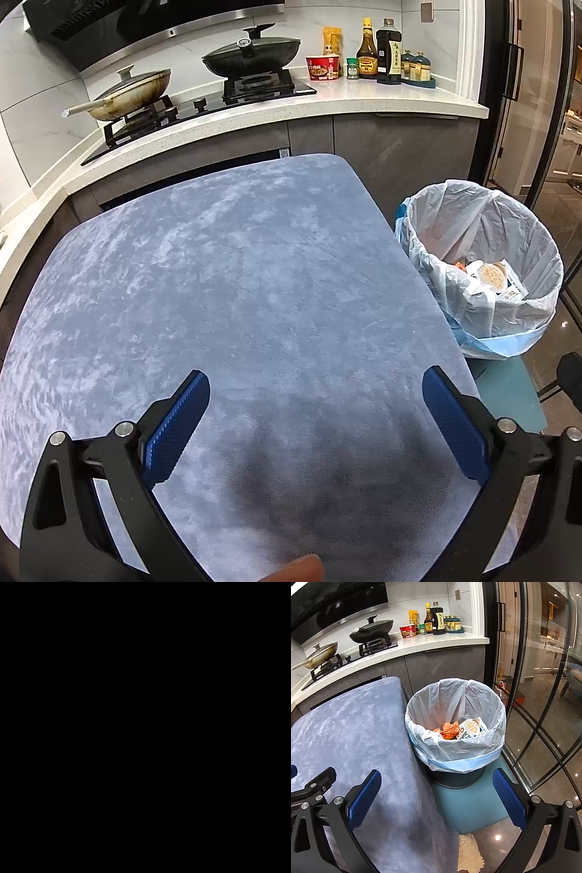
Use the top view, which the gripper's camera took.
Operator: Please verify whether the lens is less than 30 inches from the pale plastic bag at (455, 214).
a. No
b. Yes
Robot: b. Yes
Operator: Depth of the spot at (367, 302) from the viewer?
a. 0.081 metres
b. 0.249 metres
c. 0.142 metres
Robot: b. 0.249 metres
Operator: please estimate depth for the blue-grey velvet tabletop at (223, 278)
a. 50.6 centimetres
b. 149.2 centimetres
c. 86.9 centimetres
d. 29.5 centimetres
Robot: d. 29.5 centimetres
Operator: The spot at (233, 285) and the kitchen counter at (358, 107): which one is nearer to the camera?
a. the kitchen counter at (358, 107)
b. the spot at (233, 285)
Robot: b. the spot at (233, 285)
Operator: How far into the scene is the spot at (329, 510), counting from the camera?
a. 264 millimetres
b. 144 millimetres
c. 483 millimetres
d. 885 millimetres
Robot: b. 144 millimetres
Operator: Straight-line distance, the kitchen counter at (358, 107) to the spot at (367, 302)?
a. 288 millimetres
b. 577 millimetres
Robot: b. 577 millimetres
